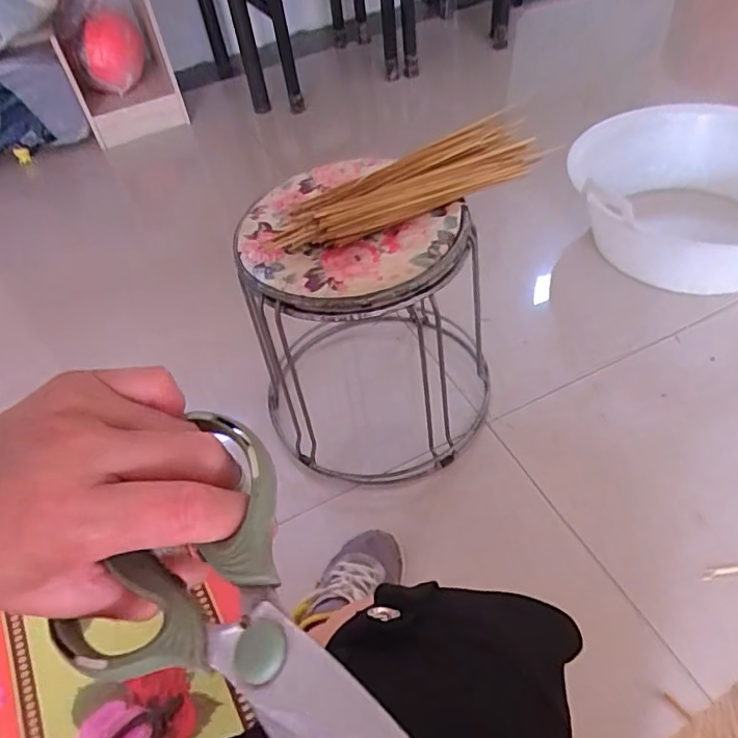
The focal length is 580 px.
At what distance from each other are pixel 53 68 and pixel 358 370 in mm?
1172

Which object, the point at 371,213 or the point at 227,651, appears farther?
the point at 371,213

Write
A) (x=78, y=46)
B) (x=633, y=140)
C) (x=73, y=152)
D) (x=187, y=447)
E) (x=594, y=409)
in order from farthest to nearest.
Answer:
1. (x=73, y=152)
2. (x=78, y=46)
3. (x=633, y=140)
4. (x=594, y=409)
5. (x=187, y=447)

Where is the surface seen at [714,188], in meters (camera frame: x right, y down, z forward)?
(0.730, -0.381, 1.230)

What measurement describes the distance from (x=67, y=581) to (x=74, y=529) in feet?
0.13

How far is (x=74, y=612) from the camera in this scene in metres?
0.21

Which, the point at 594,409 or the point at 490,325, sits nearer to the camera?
the point at 594,409

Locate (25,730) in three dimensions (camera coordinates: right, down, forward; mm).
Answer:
(-391, 411, 663)

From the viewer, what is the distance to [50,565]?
0.19 m

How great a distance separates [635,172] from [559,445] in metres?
0.73

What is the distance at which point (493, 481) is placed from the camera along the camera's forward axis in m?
0.84

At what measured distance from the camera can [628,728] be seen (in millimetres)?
608

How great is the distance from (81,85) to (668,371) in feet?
5.18

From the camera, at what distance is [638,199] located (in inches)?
50.51

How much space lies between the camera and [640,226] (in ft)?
3.36

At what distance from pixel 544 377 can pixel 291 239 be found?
0.50 m

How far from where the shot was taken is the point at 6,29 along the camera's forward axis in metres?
1.41

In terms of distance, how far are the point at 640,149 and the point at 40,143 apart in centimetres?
155.3

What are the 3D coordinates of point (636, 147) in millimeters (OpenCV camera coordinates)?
(562, -466, 1223)

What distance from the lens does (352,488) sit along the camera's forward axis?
870 mm

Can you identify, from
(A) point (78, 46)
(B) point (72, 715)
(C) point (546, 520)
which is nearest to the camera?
(B) point (72, 715)

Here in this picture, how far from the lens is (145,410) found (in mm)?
229

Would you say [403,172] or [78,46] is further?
[78,46]
